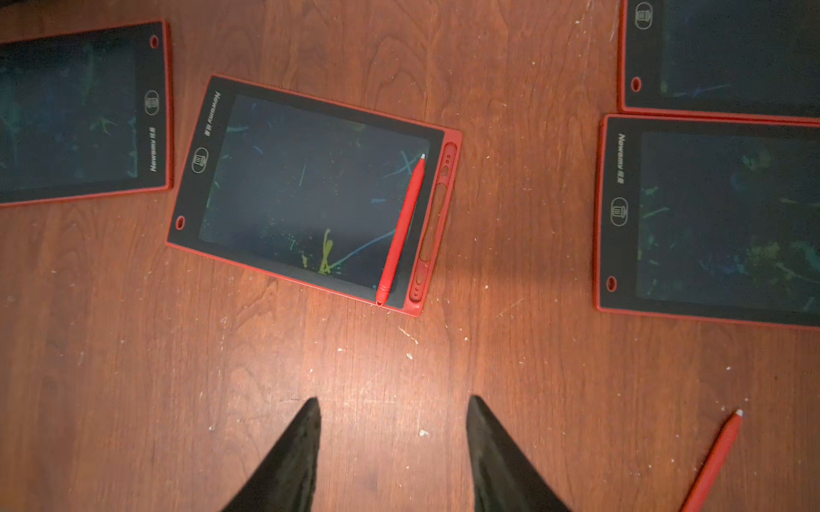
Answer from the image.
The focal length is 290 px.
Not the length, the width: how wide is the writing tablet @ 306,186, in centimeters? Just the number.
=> 14.2
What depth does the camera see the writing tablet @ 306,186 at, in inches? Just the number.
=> 9.4
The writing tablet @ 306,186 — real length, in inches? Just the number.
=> 8.8
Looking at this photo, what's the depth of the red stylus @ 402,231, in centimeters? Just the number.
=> 23.2
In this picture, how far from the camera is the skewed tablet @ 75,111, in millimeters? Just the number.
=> 245
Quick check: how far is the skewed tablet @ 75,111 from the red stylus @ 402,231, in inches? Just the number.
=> 11.7
